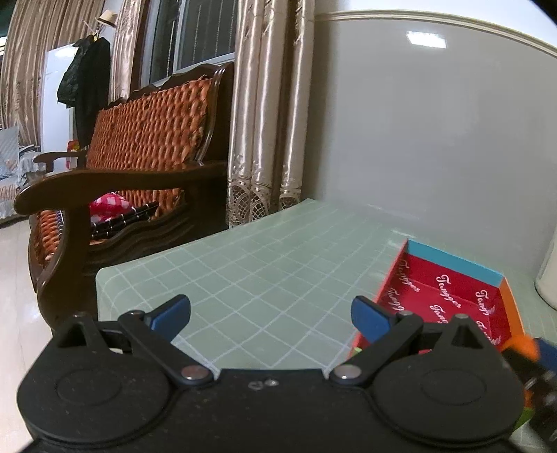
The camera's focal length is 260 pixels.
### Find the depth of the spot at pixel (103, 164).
Maybe 123.8 cm.

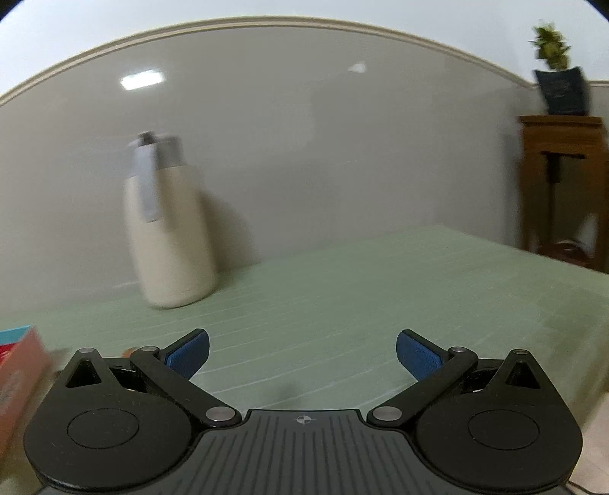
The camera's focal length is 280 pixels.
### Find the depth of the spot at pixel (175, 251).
Maybe 38.2 cm.

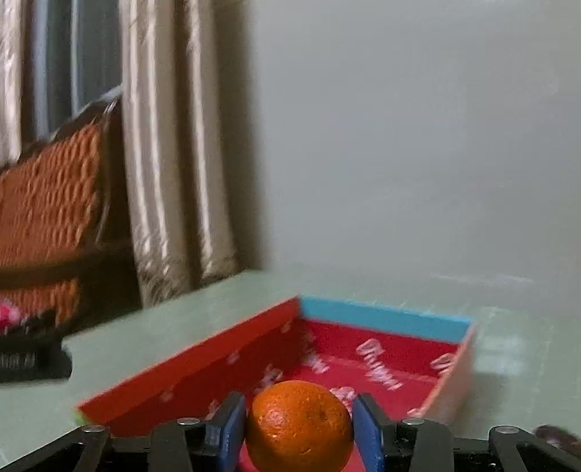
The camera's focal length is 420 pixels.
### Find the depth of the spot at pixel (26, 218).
Maybe 115.6 cm.

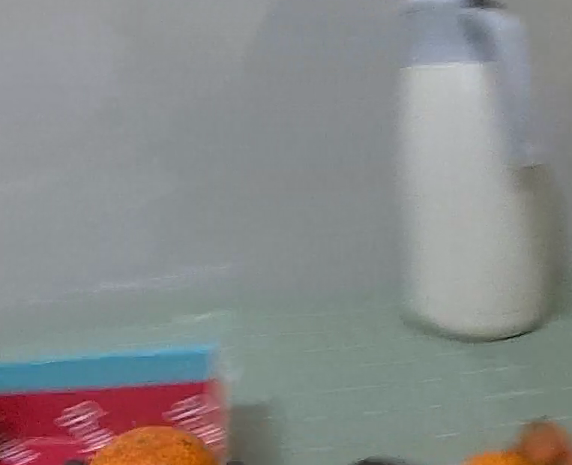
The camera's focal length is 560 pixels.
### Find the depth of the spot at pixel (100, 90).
Maybe 52.0 cm.

